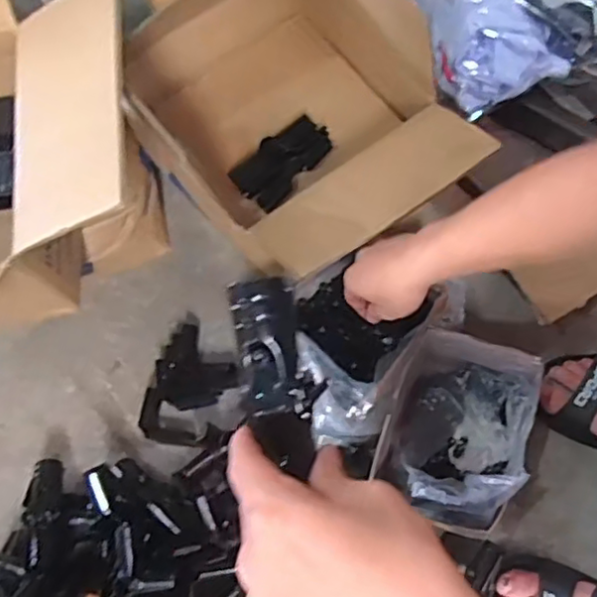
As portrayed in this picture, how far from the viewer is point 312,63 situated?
92.8cm

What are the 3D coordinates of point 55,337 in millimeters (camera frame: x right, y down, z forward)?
(-306, 56, 904)

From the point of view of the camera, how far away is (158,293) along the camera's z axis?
0.897m

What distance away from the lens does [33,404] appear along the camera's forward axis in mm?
876

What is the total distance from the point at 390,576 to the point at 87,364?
0.691 metres

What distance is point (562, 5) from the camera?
776 millimetres

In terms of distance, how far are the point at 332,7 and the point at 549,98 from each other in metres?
0.309

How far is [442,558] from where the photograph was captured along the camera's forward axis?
0.260 meters

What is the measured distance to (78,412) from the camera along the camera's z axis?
0.861 m

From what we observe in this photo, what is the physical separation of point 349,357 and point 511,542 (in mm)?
291

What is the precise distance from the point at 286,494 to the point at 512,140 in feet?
2.298

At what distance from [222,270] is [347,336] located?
20.3 cm

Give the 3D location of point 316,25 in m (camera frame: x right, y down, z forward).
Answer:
(0.034, -0.368, 0.920)

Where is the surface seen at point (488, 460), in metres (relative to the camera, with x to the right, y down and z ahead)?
(0.224, 0.190, 0.713)

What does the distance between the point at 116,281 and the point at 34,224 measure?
10.43 inches

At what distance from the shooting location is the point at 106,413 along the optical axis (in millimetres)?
856

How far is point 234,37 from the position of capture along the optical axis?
94.4cm

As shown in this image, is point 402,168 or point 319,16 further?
point 319,16

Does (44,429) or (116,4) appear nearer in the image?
(116,4)

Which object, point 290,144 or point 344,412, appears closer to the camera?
point 344,412

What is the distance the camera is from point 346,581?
25.9cm
